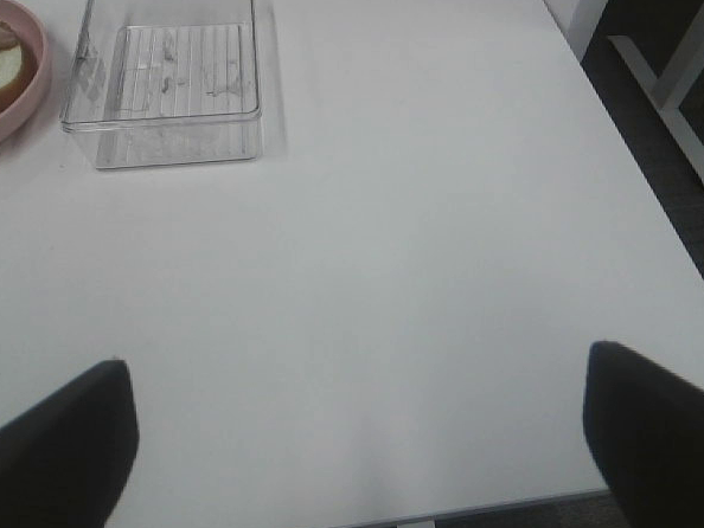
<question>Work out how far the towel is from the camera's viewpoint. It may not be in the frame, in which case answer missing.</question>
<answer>missing</answer>
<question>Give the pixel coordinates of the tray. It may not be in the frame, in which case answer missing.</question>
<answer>column 168, row 70</answer>
